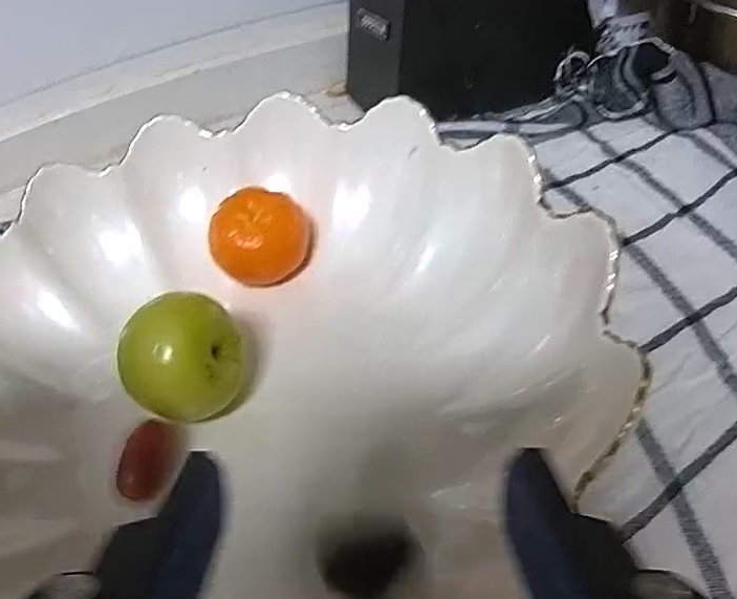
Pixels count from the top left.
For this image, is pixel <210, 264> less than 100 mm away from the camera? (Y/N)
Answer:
N
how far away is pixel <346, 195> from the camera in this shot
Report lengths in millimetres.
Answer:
301 mm
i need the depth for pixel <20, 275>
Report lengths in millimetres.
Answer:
275 mm
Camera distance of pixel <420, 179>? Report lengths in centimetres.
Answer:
28.4 cm
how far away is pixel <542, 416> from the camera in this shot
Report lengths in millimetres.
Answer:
204 mm
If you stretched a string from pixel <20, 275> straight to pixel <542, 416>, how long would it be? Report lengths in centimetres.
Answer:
23.7 cm
